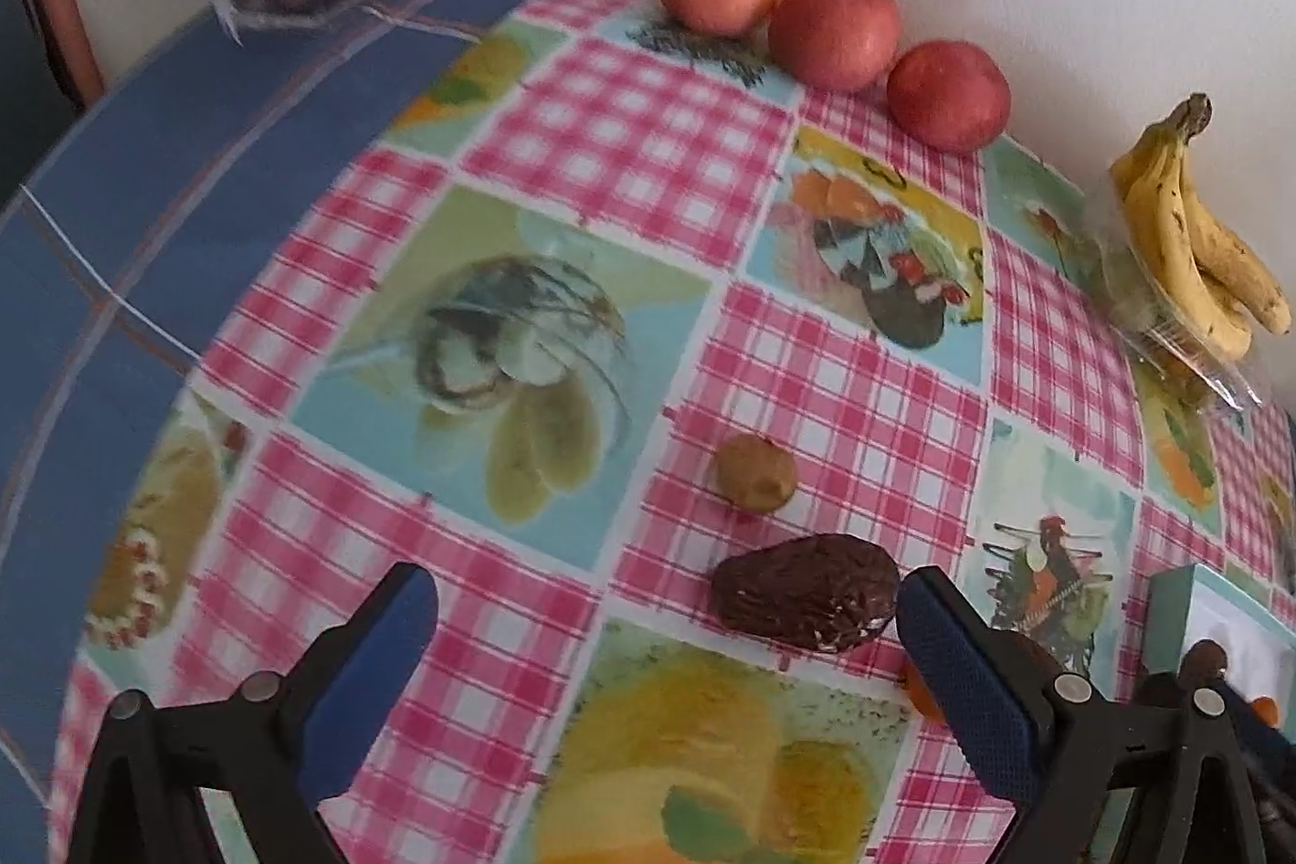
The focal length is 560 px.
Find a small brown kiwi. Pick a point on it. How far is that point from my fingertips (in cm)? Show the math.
Where the fingertips would meet: at (662, 548), depth ~ 13.1 cm
Small brown kiwi: at (753, 473), depth ~ 16.6 cm
Forward = object depth - fingertip depth = 16.6 - 13.1 = 3.5 cm
Right of the fingertips ~ 2.7 cm
Down from the fingertips ~ -1.3 cm
Straight-line distance = sqrt(forward**2 + right**2 + down**2) = sqrt(3.5**2 + 2.7**2 + (-1.3)**2) = 4.6 cm
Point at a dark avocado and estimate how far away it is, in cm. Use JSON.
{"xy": [805, 592], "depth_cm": 14.6}
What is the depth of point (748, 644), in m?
0.163
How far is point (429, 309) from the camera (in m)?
0.185
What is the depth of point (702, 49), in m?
0.278
